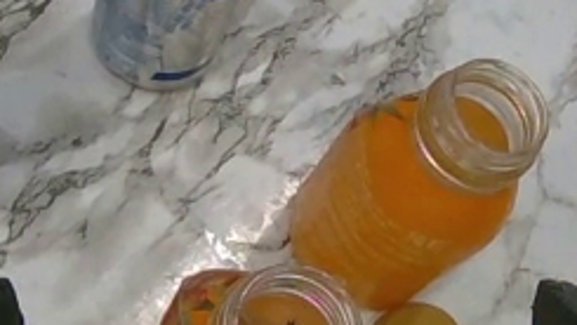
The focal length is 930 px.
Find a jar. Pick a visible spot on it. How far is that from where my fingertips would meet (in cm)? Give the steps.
Where the fingertips would meet: at (270, 304), depth ≈ 14.9 cm
Jar: at (410, 189), depth ≈ 29.4 cm
Forward = object depth - fingertip depth = 29.4 - 14.9 = 14.5 cm
Right of the fingertips ≈ 3.8 cm
Down from the fingertips ≈ -1.8 cm
Distance = √(forward² + right² + down²) = √(14.5² + 3.8² + (-1.8)²) = 15.1 cm
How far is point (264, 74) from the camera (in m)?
0.400
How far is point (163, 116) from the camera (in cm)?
37.5
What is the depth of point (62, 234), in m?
0.342
